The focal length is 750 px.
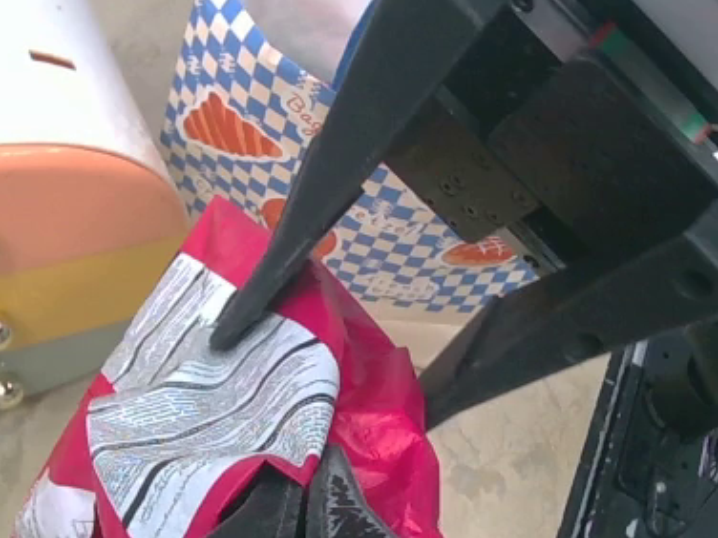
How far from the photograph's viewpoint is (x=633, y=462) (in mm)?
621

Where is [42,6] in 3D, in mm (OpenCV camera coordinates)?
(-160, -132, 384)

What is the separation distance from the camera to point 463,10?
14.6cm

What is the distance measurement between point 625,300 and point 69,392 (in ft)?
1.465

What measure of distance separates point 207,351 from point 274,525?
0.234 ft

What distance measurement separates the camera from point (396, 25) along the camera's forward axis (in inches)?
6.12

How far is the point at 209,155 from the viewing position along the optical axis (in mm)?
449

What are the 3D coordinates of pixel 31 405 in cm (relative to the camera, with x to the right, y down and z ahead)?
(-22.7, 9.4, 50.4)

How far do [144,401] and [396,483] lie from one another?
0.182 ft

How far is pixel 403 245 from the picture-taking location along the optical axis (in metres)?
0.449

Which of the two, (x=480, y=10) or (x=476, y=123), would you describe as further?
(x=476, y=123)

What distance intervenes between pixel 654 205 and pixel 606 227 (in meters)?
0.017

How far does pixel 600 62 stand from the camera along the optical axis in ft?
0.488

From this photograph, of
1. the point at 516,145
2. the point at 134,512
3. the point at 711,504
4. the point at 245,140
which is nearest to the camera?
the point at 134,512

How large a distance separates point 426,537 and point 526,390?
0.511m

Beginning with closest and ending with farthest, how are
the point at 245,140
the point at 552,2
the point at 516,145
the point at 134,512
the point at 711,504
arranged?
1. the point at 134,512
2. the point at 552,2
3. the point at 516,145
4. the point at 245,140
5. the point at 711,504

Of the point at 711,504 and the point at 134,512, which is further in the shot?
the point at 711,504

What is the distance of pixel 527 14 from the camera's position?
0.526 feet

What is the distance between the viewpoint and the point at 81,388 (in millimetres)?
519

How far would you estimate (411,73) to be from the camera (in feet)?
0.525

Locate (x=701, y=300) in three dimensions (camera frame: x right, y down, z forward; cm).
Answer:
(7.1, 0.7, 15.4)

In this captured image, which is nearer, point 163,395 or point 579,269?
point 163,395

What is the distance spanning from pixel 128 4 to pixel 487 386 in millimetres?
673
